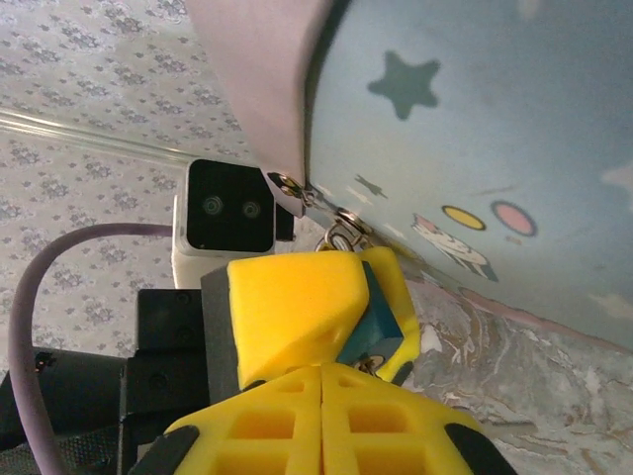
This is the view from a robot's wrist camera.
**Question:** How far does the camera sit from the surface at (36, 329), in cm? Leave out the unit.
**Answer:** 66.6

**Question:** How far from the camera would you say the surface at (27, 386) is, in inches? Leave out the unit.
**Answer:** 5.1

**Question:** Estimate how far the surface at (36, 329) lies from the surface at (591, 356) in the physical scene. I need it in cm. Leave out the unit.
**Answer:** 79.9

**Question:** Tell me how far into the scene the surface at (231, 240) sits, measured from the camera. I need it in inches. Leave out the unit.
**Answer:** 6.0

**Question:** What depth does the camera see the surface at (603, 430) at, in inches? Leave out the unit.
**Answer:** 5.6

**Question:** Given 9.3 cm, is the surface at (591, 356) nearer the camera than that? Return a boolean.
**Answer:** False

